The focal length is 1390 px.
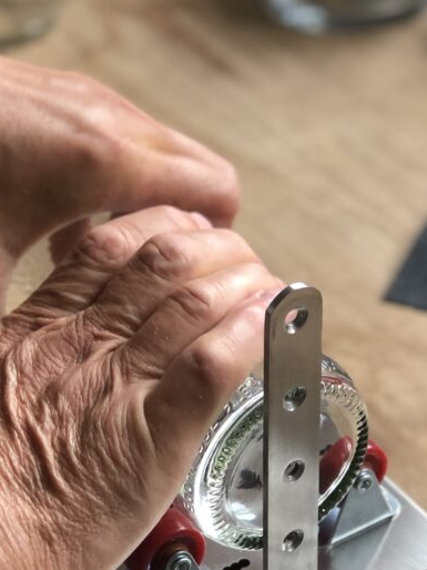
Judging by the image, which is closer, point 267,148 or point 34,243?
point 34,243

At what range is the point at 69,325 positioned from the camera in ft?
1.92

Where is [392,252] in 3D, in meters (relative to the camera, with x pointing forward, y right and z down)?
(0.85, 0.11, -0.02)

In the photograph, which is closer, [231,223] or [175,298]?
[175,298]

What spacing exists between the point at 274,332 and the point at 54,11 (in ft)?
2.01

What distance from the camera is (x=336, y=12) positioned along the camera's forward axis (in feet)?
3.44

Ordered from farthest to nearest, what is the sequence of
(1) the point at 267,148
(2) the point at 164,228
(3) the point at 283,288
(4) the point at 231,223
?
1. (1) the point at 267,148
2. (4) the point at 231,223
3. (2) the point at 164,228
4. (3) the point at 283,288

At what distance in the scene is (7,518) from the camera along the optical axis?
530 millimetres

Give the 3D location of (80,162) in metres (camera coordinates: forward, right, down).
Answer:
(0.69, -0.07, -0.06)

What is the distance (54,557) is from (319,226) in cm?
38

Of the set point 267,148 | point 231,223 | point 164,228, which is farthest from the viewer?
point 267,148

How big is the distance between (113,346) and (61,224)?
138 mm

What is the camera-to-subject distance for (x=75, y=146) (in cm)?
69

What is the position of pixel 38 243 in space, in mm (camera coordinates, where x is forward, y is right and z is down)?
(701, -88, -21)

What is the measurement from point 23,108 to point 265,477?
0.24 m

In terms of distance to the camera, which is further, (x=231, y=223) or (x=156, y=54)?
(x=156, y=54)

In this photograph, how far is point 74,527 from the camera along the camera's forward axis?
0.54 m

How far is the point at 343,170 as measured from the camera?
3.00ft

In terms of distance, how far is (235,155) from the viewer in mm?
923

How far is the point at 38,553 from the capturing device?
1.73 feet

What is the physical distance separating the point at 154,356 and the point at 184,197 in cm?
16

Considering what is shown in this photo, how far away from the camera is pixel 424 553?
0.62 meters

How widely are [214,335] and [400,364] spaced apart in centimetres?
25
